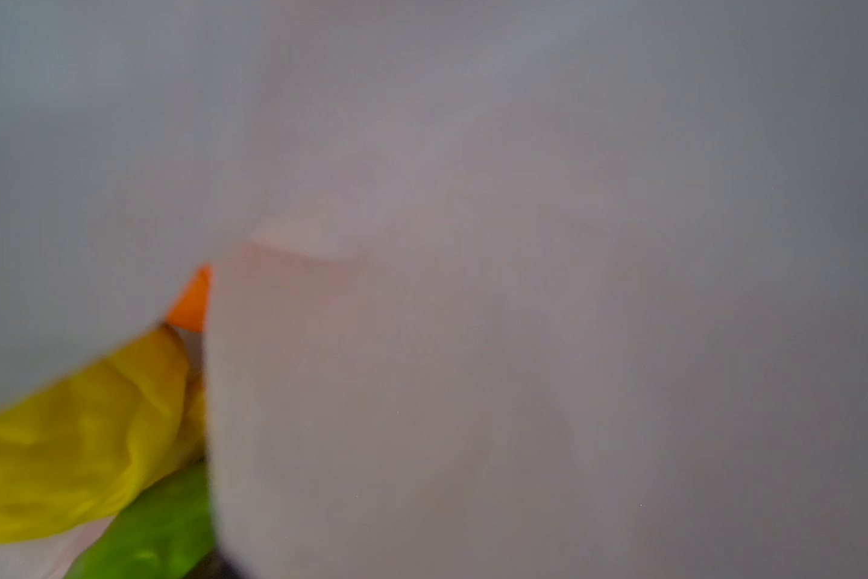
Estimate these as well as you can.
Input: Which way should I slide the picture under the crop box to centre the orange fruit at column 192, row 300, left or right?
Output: Right.
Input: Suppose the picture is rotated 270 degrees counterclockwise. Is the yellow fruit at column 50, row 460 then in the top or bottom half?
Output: Top.
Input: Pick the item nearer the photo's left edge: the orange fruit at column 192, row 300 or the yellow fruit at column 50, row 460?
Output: The yellow fruit.
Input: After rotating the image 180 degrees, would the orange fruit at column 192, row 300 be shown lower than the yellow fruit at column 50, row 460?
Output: Yes.
